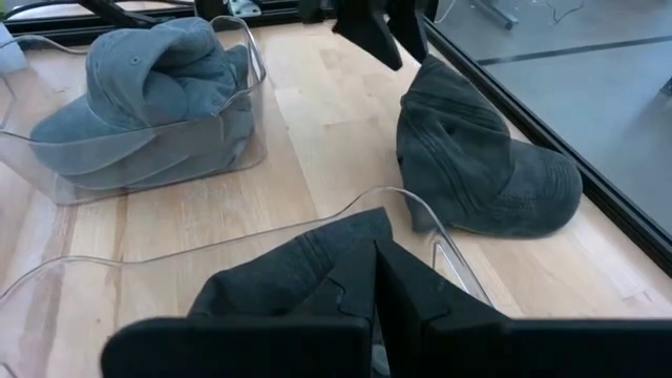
| measured distance the spot at pixel (348, 290) to the spot at pixel (635, 188) (centimeters) | 205.6 |
| the spot at pixel (348, 290) observed depth (centimeters) | 6.7 |
| the spot at pixel (290, 126) compared to the spot at pixel (456, 190), nearer | spot at pixel (456, 190) |
| depth at the spot at pixel (635, 188) (centimeters) | 157.1 |
| depth at the spot at pixel (545, 213) (centimeters) | 33.7 |
| depth at the spot at pixel (470, 49) (centimeters) | 236.0 |
| estimated depth of the spot at pixel (638, 127) (centimeters) | 187.3 |
| Euclidean the spot at pixel (290, 126)–the spot at pixel (638, 127) (centimeters) | 227.9 |
